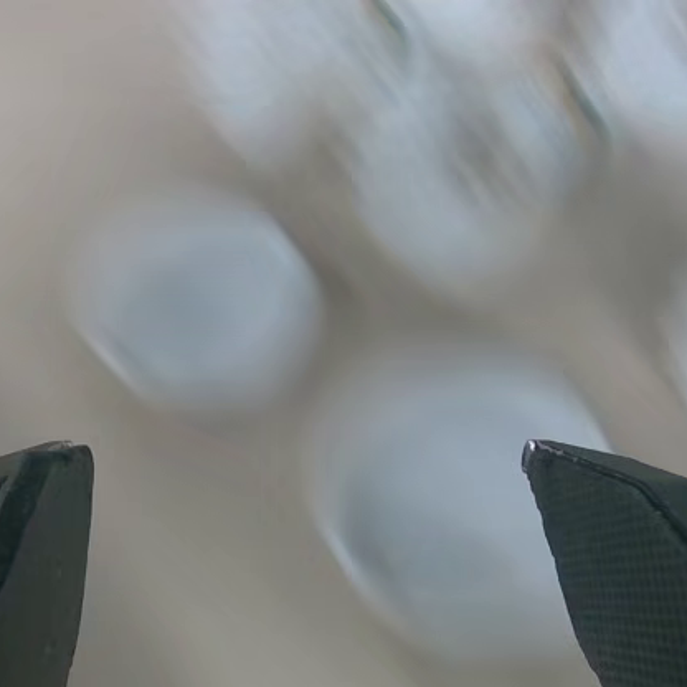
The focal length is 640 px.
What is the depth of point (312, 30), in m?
0.223
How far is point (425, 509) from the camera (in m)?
0.138
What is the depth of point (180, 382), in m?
0.165
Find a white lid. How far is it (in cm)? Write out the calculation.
Pixel: (197, 301)
Edges: (122, 379), (276, 225)
Span in the image = sqrt((276 - 122)^2 + (379 - 225)^2) = 218 px
Actual span: about 6.3 cm
Depth = focal length * actual span / span in the image = 640 * 6.3 / 218 = 18.5 cm
